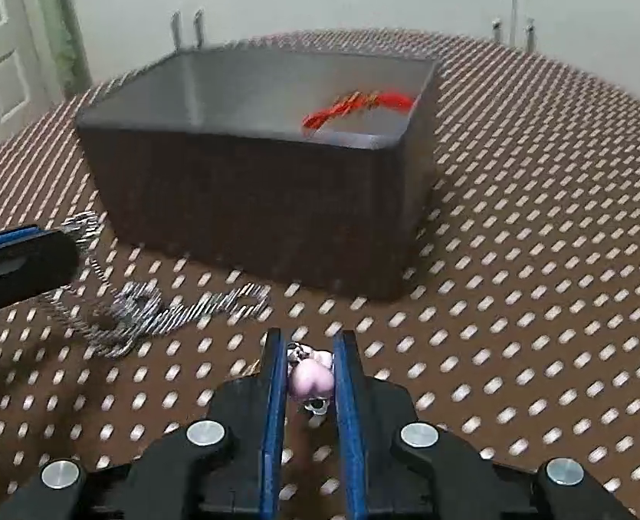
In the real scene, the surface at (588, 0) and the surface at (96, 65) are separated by 1275 mm, point to point.
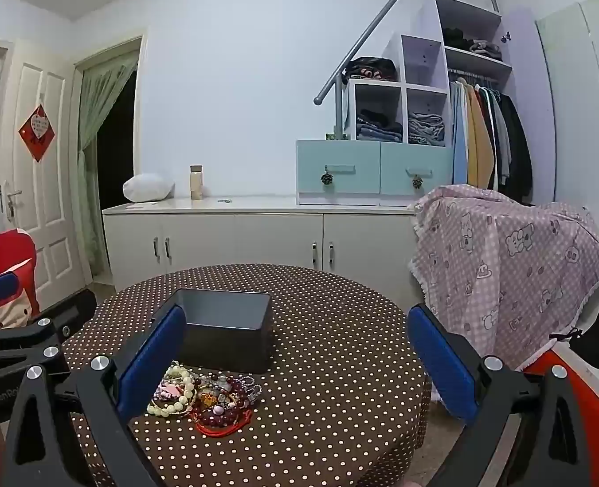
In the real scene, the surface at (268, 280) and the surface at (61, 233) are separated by 2084 mm, point to point.
